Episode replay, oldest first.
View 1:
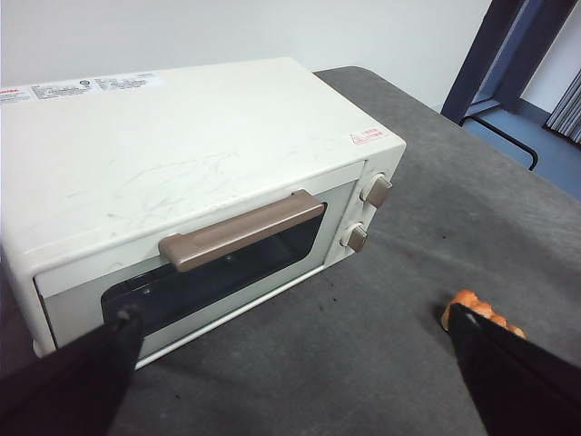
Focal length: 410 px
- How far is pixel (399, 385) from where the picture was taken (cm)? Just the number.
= 45.8
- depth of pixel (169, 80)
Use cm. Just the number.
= 42.6
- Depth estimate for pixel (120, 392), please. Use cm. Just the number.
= 10.9
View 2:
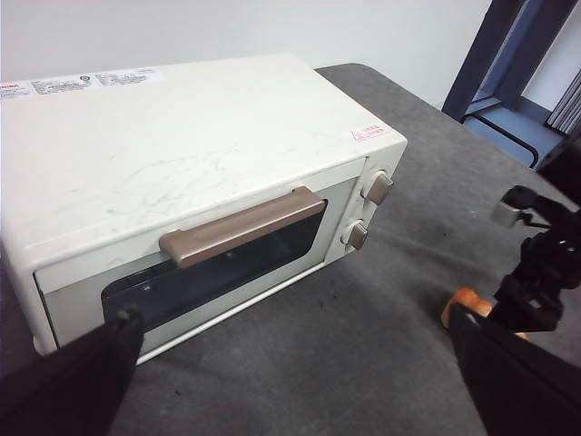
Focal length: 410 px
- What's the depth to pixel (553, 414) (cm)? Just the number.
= 7.7
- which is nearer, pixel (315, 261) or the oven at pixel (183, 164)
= oven at pixel (183, 164)
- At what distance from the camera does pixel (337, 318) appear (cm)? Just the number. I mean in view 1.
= 50.5
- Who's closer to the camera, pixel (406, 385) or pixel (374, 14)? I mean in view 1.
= pixel (406, 385)
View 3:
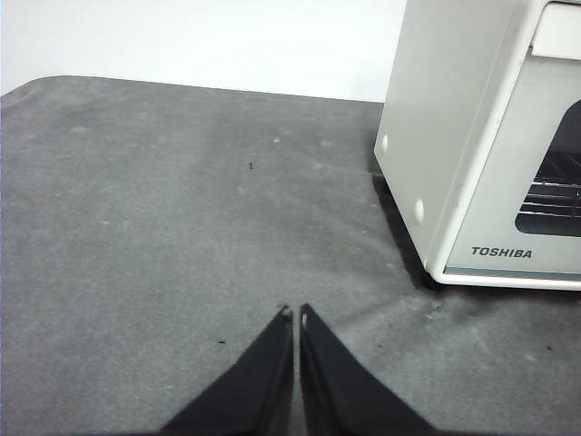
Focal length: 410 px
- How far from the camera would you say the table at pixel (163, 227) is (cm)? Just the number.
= 35.2
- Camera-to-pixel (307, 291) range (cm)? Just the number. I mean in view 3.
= 30.3
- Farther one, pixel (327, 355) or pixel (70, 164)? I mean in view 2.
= pixel (327, 355)
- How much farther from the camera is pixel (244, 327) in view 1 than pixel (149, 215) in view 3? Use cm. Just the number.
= 10.2
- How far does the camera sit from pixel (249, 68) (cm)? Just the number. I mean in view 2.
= 47.5
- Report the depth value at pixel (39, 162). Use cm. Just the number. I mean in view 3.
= 42.7
